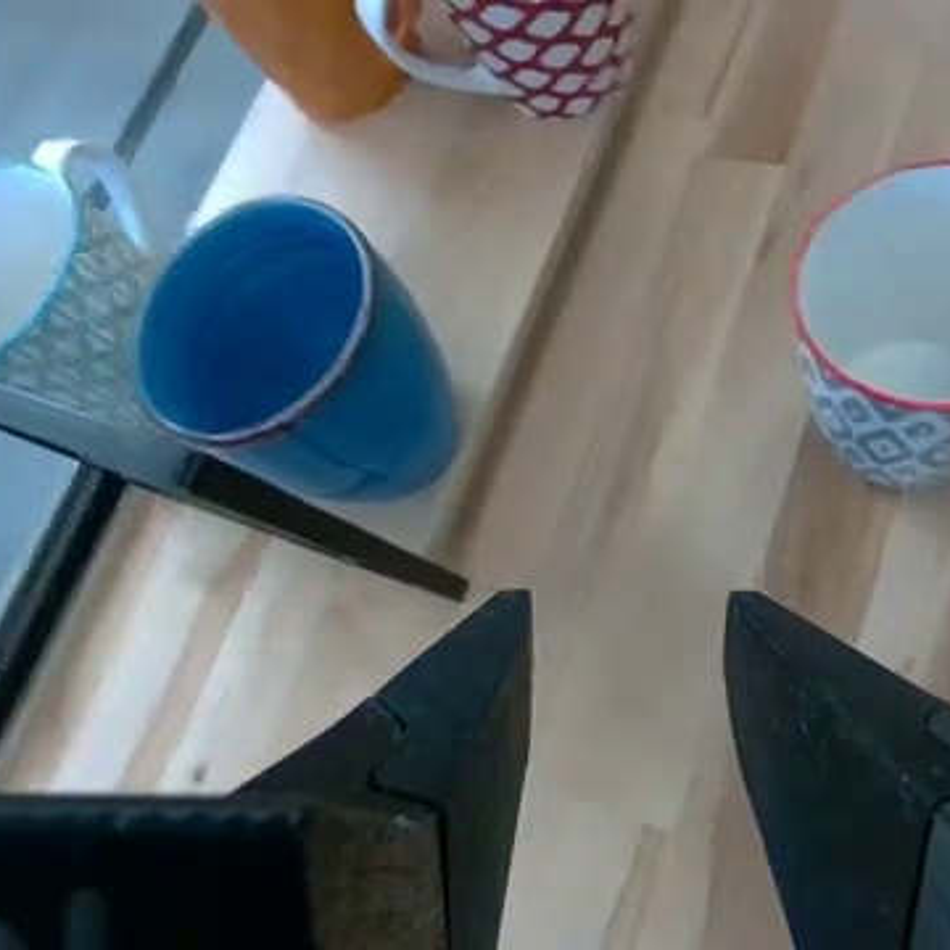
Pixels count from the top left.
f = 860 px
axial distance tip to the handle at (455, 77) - 302 mm
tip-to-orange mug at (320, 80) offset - left: 124 mm, up: 96 mm, forward: 338 mm
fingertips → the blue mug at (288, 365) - 249 mm
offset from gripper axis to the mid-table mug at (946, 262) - right: 122 mm, up: 26 mm
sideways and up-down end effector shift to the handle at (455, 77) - left: 57 mm, up: 94 mm
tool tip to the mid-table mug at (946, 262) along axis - 207 mm
